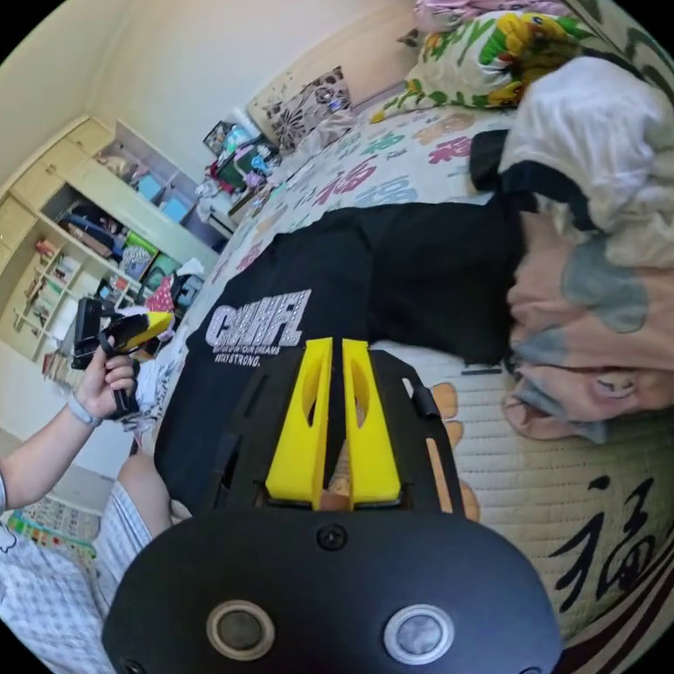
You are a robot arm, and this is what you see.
Tell me the distance from the viewpoint to point (153, 263). Give it in cm. Leave out the unit. Answer: 201.2
Range to point (473, 489)? Give it in cm. Leave out the unit. Answer: 13.2
checking depth order, point (221, 138) or point (499, 351) nearer the camera? Answer: point (499, 351)
how much further back is point (368, 147) compared to point (220, 390)
Give it in cm. Leave out the unit. Answer: 22.6
the depth at point (335, 164)? Give it in cm. Leave out the unit. Answer: 71.3
Point (335, 164) from point (221, 138), distance? Give it in cm. Leave out the unit. Answer: 170.1
Point (499, 351) from point (473, 489), distance? Give it in cm. Leave out the unit. Answer: 10.2
